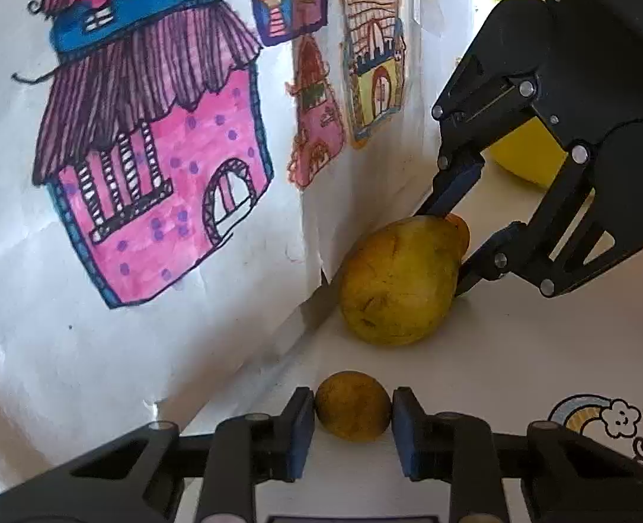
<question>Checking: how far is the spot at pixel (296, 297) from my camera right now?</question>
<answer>approximately 0.171 m</answer>
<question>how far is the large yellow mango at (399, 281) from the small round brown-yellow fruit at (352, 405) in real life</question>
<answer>approximately 0.057 m</answer>
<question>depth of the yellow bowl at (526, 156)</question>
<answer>approximately 0.326 m</answer>
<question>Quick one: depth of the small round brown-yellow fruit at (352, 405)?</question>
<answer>approximately 0.146 m</answer>
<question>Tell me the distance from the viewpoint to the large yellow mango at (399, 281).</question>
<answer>approximately 0.179 m</answer>
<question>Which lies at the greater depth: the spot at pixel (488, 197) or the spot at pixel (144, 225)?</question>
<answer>the spot at pixel (488, 197)</answer>
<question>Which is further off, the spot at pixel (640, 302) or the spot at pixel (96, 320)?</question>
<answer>the spot at pixel (640, 302)</answer>
